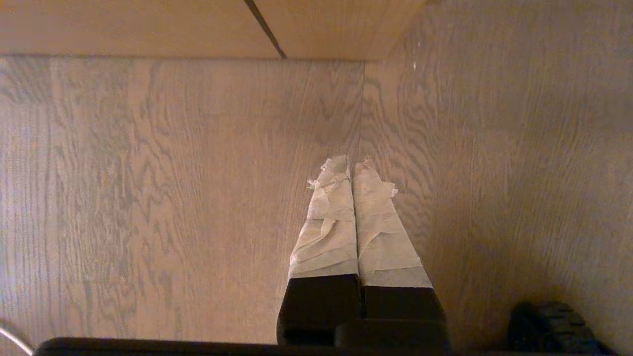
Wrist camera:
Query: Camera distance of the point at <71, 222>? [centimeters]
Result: 59.4 cm
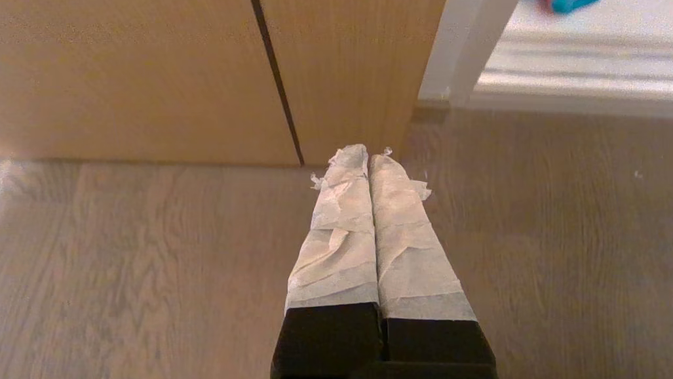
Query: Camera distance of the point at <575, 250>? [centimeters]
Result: 69.7 cm
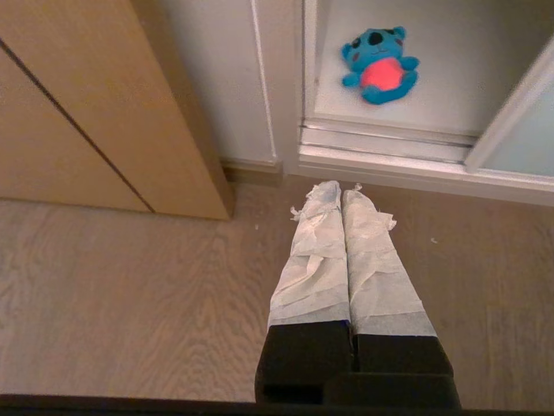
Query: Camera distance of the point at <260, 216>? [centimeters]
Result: 78.0 cm
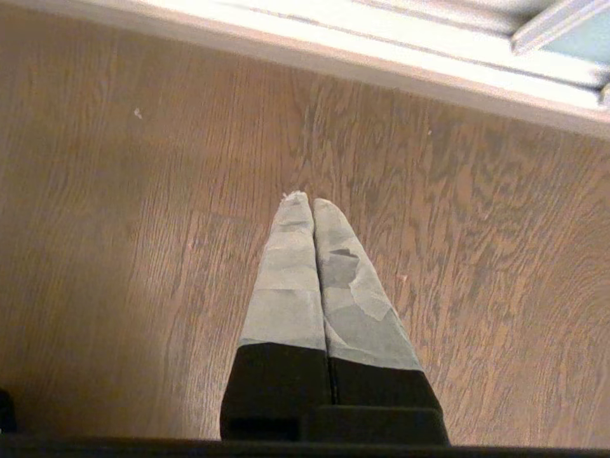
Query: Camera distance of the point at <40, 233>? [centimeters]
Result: 53.6 cm
